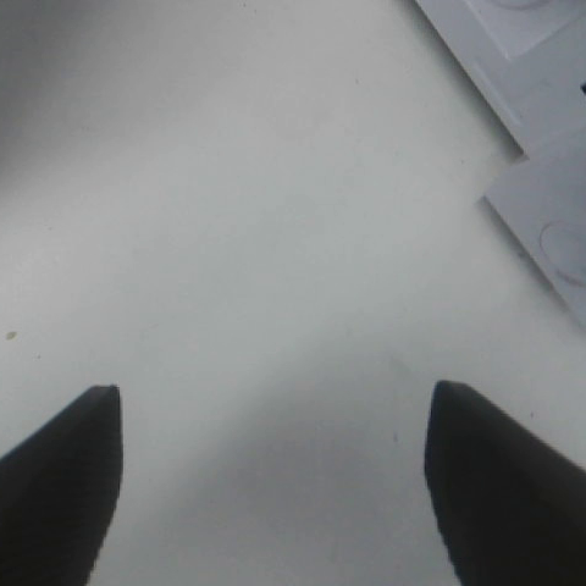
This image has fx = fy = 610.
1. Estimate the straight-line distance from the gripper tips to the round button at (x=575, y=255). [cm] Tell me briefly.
The round button at (x=575, y=255) lies roughly 22.2 centimeters from the fingertips.
